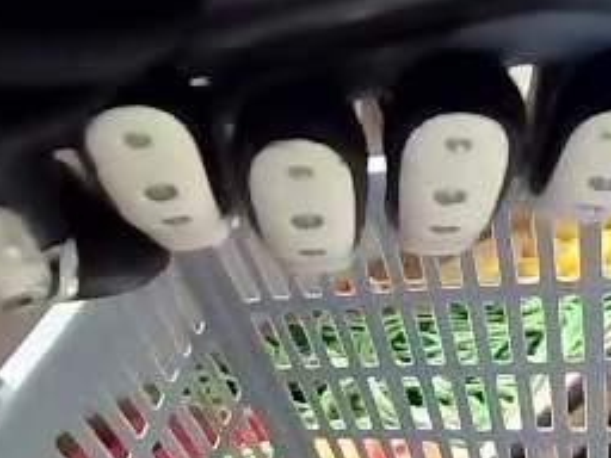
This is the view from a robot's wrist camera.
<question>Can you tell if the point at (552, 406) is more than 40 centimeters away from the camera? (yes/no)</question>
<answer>No</answer>
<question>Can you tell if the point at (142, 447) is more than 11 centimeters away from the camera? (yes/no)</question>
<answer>Yes</answer>
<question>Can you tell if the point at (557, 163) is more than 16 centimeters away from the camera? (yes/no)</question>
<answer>No</answer>
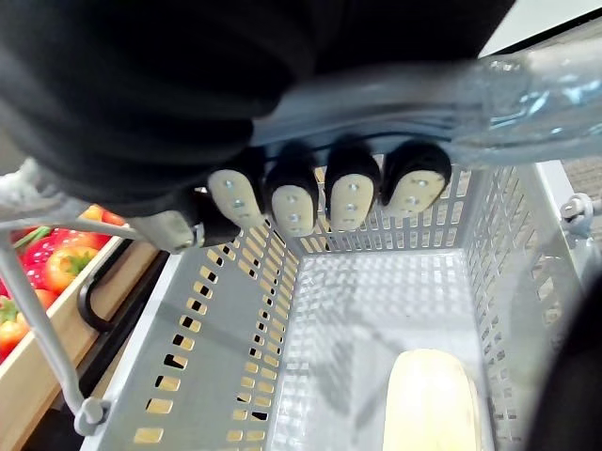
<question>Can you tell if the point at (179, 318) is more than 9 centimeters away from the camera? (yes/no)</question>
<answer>Yes</answer>
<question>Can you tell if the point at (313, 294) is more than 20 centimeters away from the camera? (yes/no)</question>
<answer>Yes</answer>
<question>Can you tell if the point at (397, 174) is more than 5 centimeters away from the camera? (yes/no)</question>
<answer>Yes</answer>
